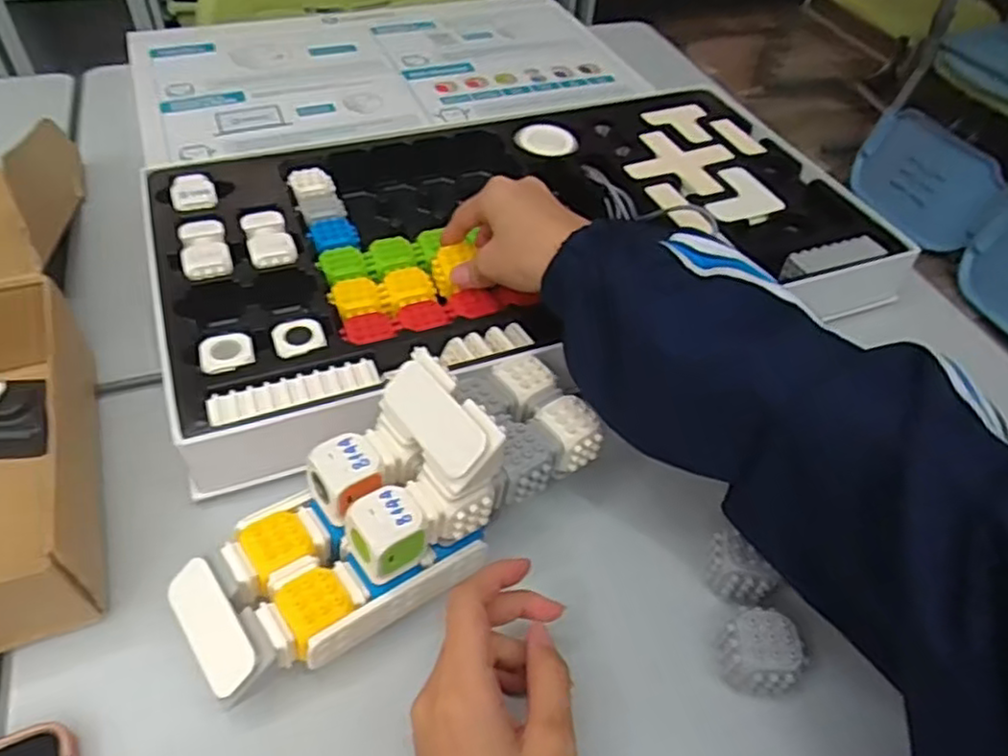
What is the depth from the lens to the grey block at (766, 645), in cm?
36.0
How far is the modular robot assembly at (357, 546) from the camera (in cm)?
36.7
